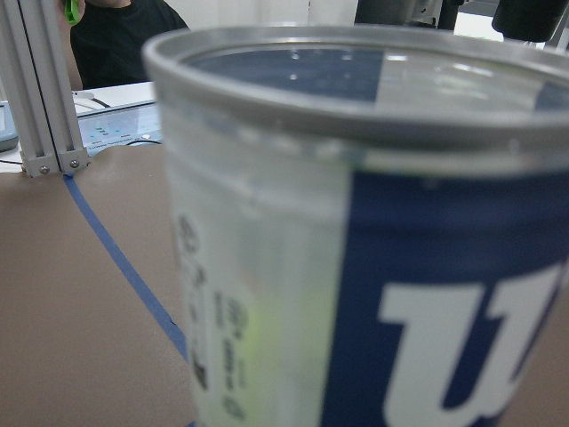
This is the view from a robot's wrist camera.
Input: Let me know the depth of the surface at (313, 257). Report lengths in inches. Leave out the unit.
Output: 4.6
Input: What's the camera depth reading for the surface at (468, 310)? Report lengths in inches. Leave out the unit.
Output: 5.2
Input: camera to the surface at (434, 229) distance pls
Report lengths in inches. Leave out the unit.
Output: 4.5
